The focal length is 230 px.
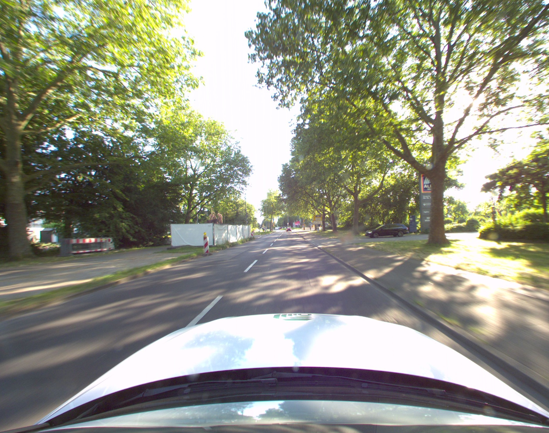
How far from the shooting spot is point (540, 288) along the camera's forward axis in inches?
184

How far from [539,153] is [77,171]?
1143 inches

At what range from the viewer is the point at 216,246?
758 inches

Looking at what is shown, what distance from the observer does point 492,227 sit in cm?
1756

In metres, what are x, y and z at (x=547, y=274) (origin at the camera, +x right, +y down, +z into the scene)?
(6.90, 1.44, 5.42)

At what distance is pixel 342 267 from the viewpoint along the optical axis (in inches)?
374

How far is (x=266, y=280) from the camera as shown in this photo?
7543mm

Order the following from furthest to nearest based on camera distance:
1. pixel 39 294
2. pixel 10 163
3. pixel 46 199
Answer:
pixel 46 199 > pixel 10 163 > pixel 39 294

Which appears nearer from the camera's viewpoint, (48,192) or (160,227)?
(48,192)

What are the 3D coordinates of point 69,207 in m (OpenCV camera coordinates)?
(-16.07, -0.64, 19.67)

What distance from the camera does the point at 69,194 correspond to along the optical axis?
20.9 meters

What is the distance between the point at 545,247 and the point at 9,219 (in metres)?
31.3

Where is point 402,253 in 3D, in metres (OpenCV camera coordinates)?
(6.63, 1.90, 11.65)

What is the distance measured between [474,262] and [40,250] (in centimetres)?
2558

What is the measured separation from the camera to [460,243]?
15.2 metres

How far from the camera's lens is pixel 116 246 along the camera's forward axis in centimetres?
1902

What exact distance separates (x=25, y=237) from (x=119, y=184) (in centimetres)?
969

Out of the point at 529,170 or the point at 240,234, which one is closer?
the point at 529,170

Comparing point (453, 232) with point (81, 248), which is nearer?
point (81, 248)

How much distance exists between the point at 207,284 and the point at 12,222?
13246mm

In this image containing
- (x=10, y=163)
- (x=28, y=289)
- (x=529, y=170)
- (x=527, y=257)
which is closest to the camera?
(x=28, y=289)

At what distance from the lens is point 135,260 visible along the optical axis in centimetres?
1449

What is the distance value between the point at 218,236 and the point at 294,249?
6.70 meters
